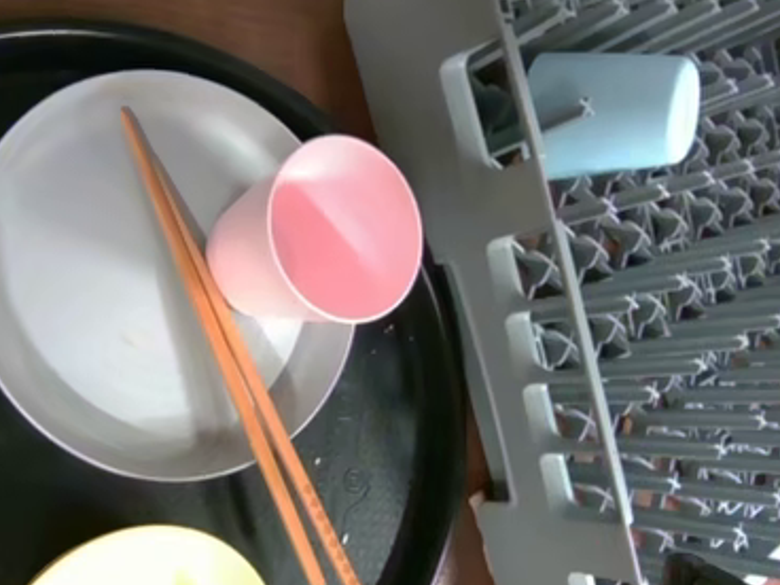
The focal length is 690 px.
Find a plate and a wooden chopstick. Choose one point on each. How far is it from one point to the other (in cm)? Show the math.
Plate: pixel (92, 342), depth ≈ 30.9 cm
Wooden chopstick: pixel (176, 225), depth ≈ 32.3 cm
Offset in the image plane ≈ 6.5 cm
Depth offset = 32.3 - 30.9 = 1.4 cm
Straight-line distance = sqrt(offset in the image plane^2 + depth offset^2) = sqrt(6.5^2 + 1.4^2) = 6.6 cm
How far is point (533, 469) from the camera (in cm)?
37.6
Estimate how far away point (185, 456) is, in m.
0.32
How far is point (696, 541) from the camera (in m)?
0.50
